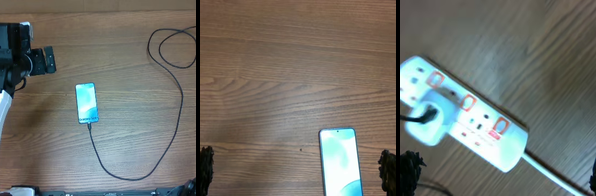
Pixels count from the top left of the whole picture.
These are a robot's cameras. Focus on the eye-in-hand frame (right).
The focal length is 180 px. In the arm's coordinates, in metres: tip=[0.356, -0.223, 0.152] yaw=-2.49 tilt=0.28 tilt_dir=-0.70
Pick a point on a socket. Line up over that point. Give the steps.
Socket: at (462, 121)
Going straight down, the gripper lands at: (516, 104)
Gap right in the picture ≈ -0.072 m
Gap up in the picture ≈ -0.020 m
Picture right, in the arm's axes = (cos(yaw), sin(yaw)) = (cos(-2.49), sin(-2.49)) = (-0.795, -0.606)
Picture up, in the arm's axes = (-sin(yaw), cos(yaw)) = (0.606, -0.795)
Move = gap right · picture right + gap up · picture up = -0.072 · (-0.795, -0.606) + (-0.020) · (0.606, -0.795) = (0.045, 0.060) m
New position = tip + move = (0.356, -0.223) + (0.045, 0.060) = (0.401, -0.163) m
Distance to move = √(0.045² + 0.060²) = 0.075 m
Lined up to begin with (within 0.02 m)? 0.075 ≥ 0.02, so no
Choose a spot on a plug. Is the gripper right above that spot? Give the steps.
Plug: at (426, 117)
Going straight down, the gripper lands at: (516, 104)
Gap right in the picture ≈ -0.101 m
Gap up in the picture ≈ -0.006 m
Picture right, in the arm's axes = (cos(yaw), sin(yaw)) = (cos(-2.49), sin(-2.49)) = (-0.795, -0.606)
Picture up, in the arm's axes = (-sin(yaw), cos(yaw)) = (0.606, -0.795)
Move = gap right · picture right + gap up · picture up = -0.101 · (-0.795, -0.606) + (-0.006) · (0.606, -0.795) = (0.077, 0.066) m
New position = tip + move = (0.356, -0.223) + (0.077, 0.066) = (0.433, -0.157) m
Distance to move = √(0.077² + 0.066²) = 0.101 m
Lined up (within 0.02 m)? 0.101 ≥ 0.02, so no
